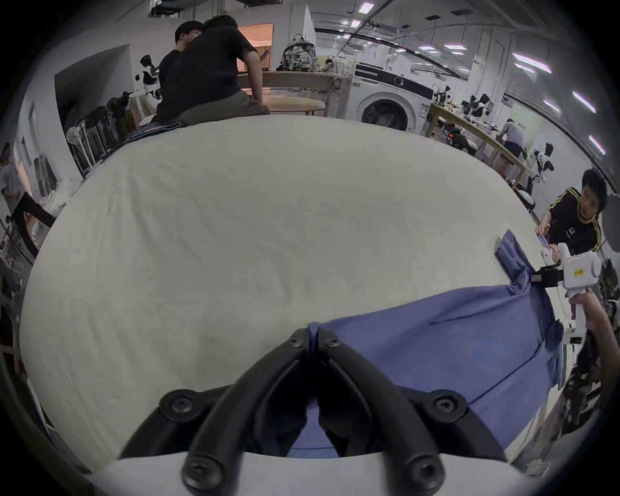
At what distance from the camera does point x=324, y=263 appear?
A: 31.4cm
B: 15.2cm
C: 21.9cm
C: 21.9cm
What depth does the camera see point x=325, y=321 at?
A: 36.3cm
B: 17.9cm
B: 17.9cm
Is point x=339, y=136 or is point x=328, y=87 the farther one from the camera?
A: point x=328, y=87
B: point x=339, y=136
A: point x=328, y=87
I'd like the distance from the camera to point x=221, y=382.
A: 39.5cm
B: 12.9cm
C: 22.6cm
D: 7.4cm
B: 12.9cm
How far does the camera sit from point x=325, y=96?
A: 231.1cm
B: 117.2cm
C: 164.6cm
B: 117.2cm
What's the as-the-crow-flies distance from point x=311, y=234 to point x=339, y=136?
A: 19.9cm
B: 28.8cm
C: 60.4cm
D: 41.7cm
D: 41.7cm
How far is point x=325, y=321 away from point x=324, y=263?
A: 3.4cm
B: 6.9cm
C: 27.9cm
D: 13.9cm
B: 6.9cm
